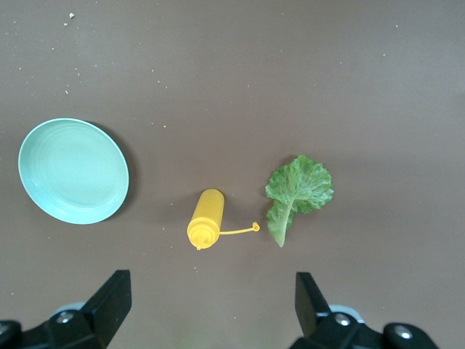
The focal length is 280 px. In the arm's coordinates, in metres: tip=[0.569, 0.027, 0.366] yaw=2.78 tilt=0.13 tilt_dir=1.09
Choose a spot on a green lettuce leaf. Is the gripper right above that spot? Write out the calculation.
Green lettuce leaf: pixel (297, 189)
Spot straight below the gripper: (229, 159)
Gap right in the picture ≈ 0.124 m
Gap up in the picture ≈ -0.053 m
Picture right, in the arm's axes = (cos(yaw), sin(yaw)) = (cos(2.78), sin(2.78)) = (-0.935, 0.354)
Picture up, in the arm's axes = (-sin(yaw), cos(yaw)) = (-0.354, -0.935)
Move = gap right × picture right + gap up × picture up = 0.124 × (-0.935, 0.354) + (-0.053) × (-0.354, -0.935) = (-0.097, 0.093) m
Goal = tip + move = (0.569, 0.027) + (-0.097, 0.093) = (0.472, 0.120) m
Length of the move = √((-0.097)² + 0.093²) = 0.134 m
Lined up (within 0.02 m)? 0.134 ≥ 0.02, so no
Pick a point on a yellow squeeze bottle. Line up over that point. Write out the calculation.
Yellow squeeze bottle: pixel (206, 227)
Spot straight below the gripper: (229, 159)
Gap right in the picture ≈ -0.030 m
Gap up in the picture ≈ -0.069 m
Picture right, in the arm's axes = (cos(yaw), sin(yaw)) = (cos(2.78), sin(2.78)) = (-0.935, 0.354)
Picture up, in the arm's axes = (-sin(yaw), cos(yaw)) = (-0.354, -0.935)
Move = gap right × picture right + gap up × picture up = -0.030 × (-0.935, 0.354) + (-0.069) × (-0.354, -0.935) = (0.052, 0.054) m
Goal = tip + move = (0.569, 0.027) + (0.052, 0.054) = (0.621, 0.081) m
Length of the move = √(0.052² + 0.054²) = 0.075 m
Already lined up (within 0.02 m)? 0.075 ≥ 0.02, so no
